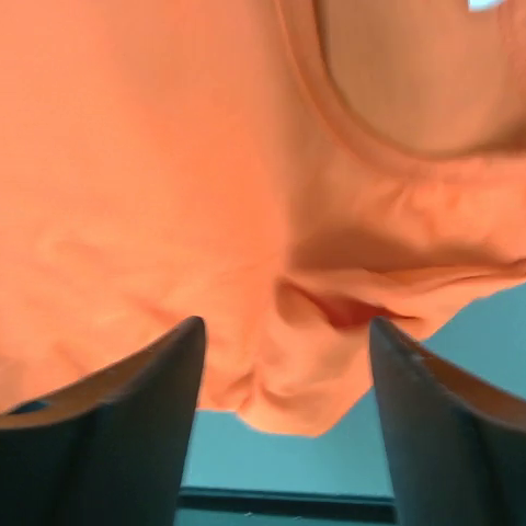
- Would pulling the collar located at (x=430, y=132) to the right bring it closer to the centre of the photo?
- No
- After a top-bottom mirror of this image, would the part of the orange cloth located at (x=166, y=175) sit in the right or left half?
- Left
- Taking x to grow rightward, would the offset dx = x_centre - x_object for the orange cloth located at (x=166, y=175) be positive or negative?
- Positive
